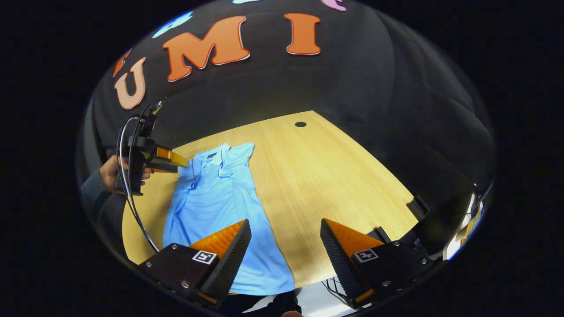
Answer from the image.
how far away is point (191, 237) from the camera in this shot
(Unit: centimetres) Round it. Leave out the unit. 24
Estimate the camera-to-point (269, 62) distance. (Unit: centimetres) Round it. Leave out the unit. 42
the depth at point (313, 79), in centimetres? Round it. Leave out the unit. 53
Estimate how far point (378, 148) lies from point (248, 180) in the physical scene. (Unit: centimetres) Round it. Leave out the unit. 77
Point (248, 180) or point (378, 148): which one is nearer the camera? point (248, 180)
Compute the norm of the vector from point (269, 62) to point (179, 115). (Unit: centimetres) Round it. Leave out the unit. 47
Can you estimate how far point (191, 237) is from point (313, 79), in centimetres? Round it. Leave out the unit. 77
